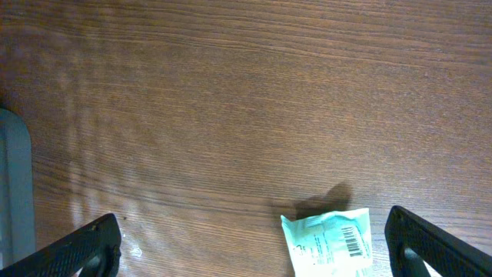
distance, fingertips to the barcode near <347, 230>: 16cm
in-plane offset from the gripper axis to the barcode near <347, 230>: Right by 9cm, down by 10cm
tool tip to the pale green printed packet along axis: 8cm
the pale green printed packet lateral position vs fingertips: Right by 7cm
